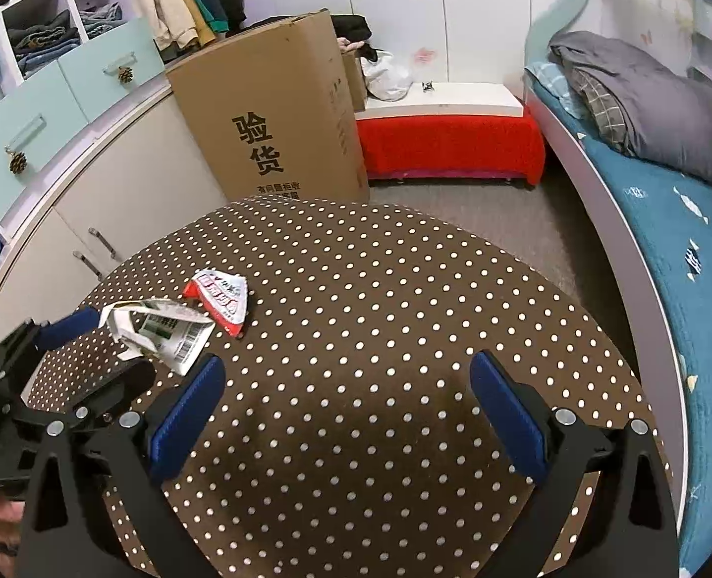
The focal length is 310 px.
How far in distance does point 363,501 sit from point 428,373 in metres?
0.072

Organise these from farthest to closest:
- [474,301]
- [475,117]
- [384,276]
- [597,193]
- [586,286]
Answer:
1. [475,117]
2. [586,286]
3. [597,193]
4. [384,276]
5. [474,301]

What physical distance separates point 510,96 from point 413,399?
4.407ft

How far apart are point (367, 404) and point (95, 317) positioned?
7.96 inches

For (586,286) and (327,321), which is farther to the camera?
(586,286)

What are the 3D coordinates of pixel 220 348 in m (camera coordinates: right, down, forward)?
(-0.085, 0.039, 0.178)

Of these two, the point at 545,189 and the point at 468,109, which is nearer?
the point at 468,109

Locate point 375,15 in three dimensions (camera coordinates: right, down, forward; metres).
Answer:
(0.093, -1.158, 0.907)

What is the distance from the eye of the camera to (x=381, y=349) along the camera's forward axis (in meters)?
0.161

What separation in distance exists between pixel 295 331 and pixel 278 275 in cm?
4.8

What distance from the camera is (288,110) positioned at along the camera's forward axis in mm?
707

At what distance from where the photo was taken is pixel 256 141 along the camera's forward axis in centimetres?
79.5

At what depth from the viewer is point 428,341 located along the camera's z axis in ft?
0.518

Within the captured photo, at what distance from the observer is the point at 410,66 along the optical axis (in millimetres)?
1099

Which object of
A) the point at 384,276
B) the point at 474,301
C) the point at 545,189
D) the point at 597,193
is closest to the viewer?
the point at 474,301

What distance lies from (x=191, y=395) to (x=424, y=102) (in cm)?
123.8

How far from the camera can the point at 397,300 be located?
0.577 feet

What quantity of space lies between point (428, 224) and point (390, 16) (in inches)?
51.65

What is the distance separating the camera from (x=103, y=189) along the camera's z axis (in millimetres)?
518

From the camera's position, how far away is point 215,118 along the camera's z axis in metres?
0.725

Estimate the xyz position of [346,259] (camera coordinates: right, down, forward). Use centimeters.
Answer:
(-0.7, -1.9, 20.1)

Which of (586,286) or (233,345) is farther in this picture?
(586,286)

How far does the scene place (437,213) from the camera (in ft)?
3.886
